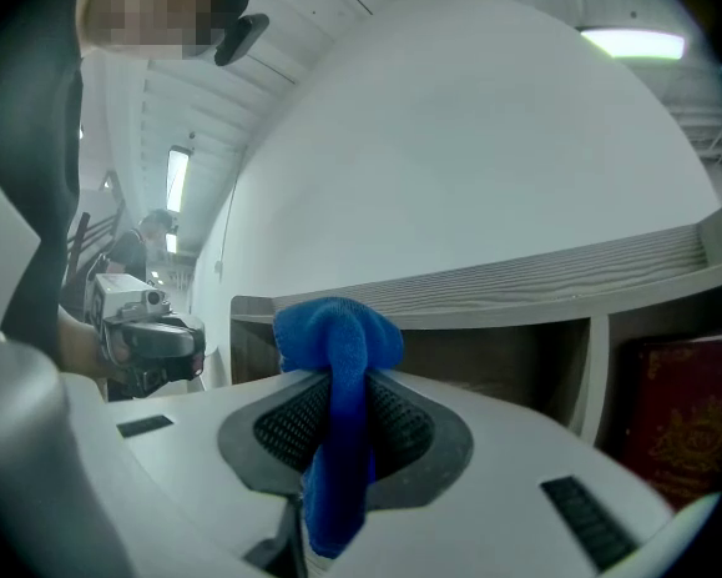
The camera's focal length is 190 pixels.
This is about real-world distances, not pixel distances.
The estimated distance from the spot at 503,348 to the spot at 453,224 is 18.6 centimetres.
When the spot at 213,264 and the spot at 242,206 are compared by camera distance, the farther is the spot at 213,264.
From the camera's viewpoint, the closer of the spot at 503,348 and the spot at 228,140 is the spot at 503,348.
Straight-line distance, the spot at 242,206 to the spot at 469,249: 134.7 centimetres.
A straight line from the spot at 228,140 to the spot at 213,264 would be 133.8 centimetres long.
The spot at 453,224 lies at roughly 26.2 centimetres from the camera.
